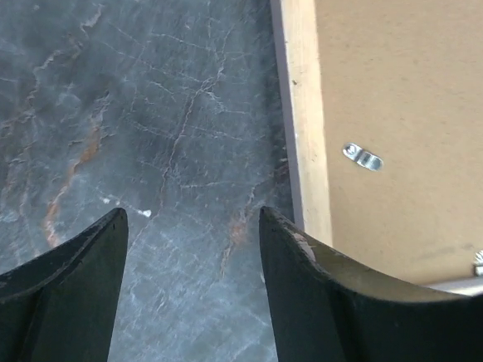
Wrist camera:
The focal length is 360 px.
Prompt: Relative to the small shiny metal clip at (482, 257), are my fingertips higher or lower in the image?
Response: In the image, the fingertips appear higher than the small shiny metal clip at (482, 257).

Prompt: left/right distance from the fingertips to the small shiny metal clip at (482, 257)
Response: Close to 17.4 cm to the right.

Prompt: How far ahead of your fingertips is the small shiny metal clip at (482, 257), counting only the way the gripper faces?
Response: Around 1.3 cm forward.

